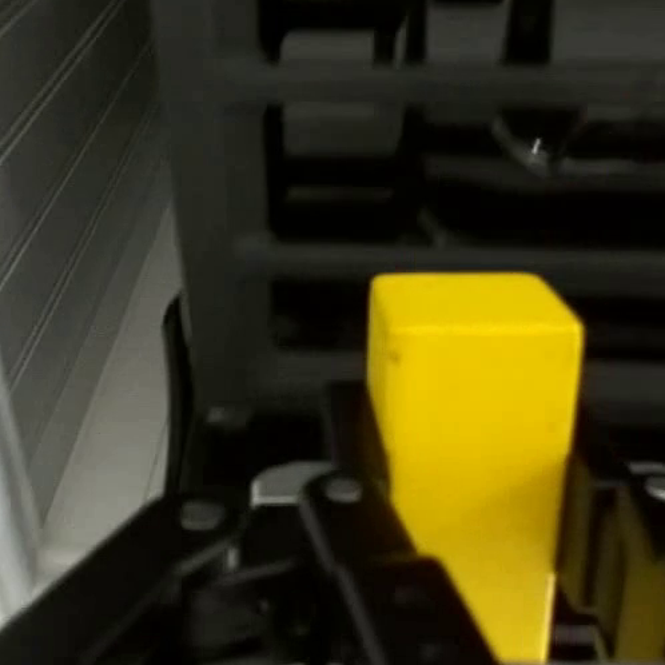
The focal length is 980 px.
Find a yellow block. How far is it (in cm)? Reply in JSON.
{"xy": [472, 334], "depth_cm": 14.2}
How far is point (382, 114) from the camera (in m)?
0.254
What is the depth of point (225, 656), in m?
0.119
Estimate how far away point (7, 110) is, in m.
0.377
